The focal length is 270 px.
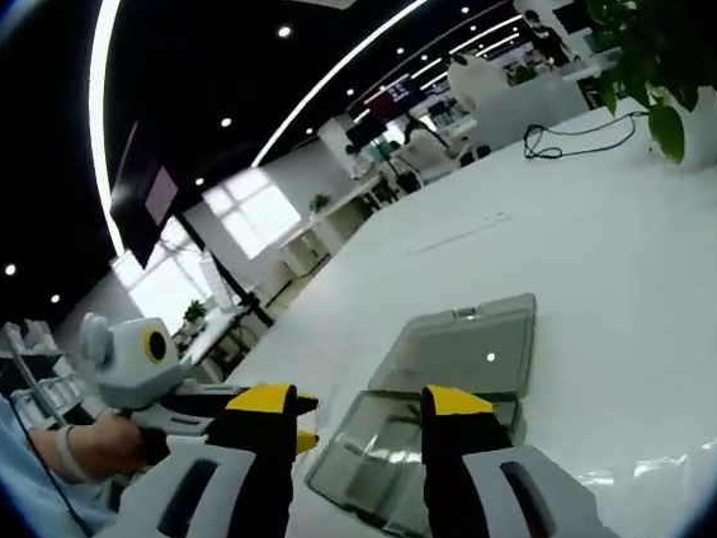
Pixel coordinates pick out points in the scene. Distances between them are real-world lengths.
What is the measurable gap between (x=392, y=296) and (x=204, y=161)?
16.401ft

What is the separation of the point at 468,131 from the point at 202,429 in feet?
9.192

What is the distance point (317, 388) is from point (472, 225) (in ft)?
1.405

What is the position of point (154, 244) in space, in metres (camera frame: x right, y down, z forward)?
(-0.800, -0.096, 0.826)

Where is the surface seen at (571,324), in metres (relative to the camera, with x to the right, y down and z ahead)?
(0.202, 0.053, 0.192)

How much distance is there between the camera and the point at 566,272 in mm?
243

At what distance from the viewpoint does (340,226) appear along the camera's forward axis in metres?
4.137

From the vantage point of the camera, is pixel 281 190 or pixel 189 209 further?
pixel 281 190

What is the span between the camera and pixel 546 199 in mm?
388

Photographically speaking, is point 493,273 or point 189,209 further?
point 189,209

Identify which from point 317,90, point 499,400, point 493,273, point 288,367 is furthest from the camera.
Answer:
point 317,90

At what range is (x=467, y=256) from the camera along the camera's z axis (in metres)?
0.430

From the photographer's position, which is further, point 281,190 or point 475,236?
point 281,190

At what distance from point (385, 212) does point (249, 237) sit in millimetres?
4413

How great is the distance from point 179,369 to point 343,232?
4.007 meters

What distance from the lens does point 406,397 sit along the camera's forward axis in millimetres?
222

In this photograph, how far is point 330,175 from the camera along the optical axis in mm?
6154

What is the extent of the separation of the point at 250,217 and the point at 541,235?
5447mm

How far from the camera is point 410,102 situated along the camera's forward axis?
2.301 metres

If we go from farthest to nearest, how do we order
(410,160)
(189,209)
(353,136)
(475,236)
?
1. (189,209)
2. (353,136)
3. (410,160)
4. (475,236)

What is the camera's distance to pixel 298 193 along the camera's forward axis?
5702mm

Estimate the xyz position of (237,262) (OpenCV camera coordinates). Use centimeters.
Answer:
(-228.4, -13.1, 473.0)

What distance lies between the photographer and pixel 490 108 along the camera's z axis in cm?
85.9
